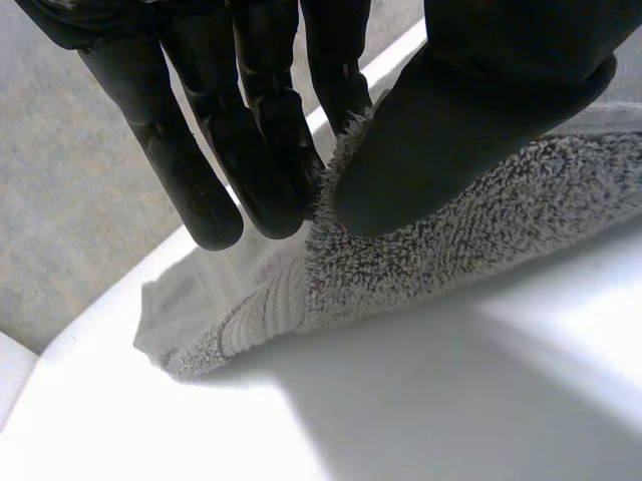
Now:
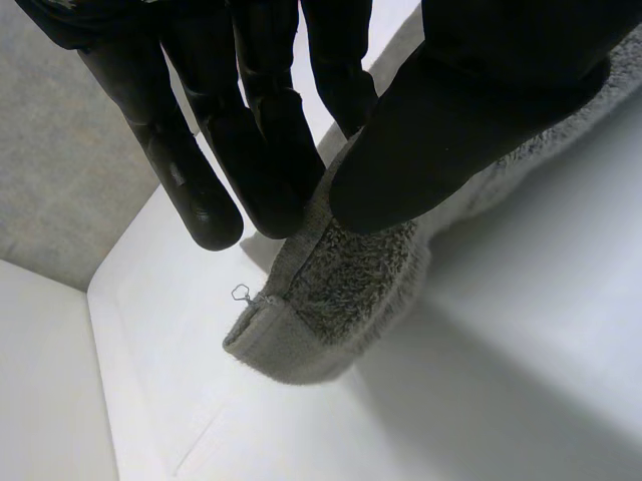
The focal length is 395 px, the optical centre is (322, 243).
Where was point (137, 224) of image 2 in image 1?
[127, 280]
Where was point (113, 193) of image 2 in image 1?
[110, 237]
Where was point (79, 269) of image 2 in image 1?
[43, 323]
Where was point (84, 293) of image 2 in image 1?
[37, 356]
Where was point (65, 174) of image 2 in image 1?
[57, 204]
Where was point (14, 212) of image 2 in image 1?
out of view
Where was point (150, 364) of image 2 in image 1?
out of view
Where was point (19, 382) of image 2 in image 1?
out of view
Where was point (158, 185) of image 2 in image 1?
[168, 237]
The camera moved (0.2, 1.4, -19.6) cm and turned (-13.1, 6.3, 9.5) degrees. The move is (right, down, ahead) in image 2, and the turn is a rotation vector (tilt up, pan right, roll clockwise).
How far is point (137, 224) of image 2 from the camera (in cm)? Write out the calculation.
Match in image 1: (127, 280)
Lens distortion: small
Without the rotation = (127, 280) rotated by (13.1, -6.3, -9.5) degrees = (73, 227)
Shift in x = 73 − 137 = -64 px
Pixels from centre = 73 − 322 = -249 px
Depth = (focal length × move right − pixels from centre × move ahead) ÷ shift = (395 × 0.2 − (-249) × (-19.6)) ÷ (-64) = (79 − 4880.4) ÷ (-64) = -4801.4 ÷ (-64) = 75.0 cm
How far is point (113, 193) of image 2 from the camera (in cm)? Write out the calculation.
Match in image 1: (110, 237)
Lens distortion: small
Without the rotation = (110, 237) rotated by (13.1, -6.3, -9.5) degrees = (39, 184)
Shift in x = 39 − 113 = -74 px
Pixels from centre = 39 − 322 = -283 px
Depth = (focal length × move right − pixels from centre × move ahead) ÷ shift = (395 × 0.2 − (-283) × (-19.6)) ÷ (-74) = (79 − 5546.8) ÷ (-74) = -5467.8 ÷ (-74) = 73.9 cm
